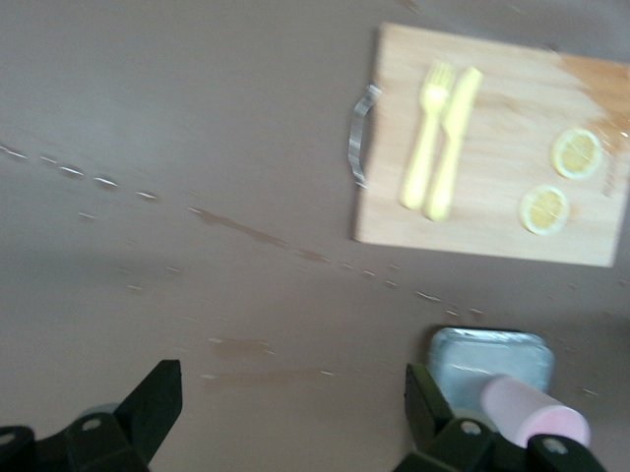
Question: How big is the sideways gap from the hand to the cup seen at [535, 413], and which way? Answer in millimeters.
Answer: right by 229 mm

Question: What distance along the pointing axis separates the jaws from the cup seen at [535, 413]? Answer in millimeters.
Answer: 205 mm

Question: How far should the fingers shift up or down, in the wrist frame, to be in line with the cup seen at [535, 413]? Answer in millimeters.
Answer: down by 130 mm

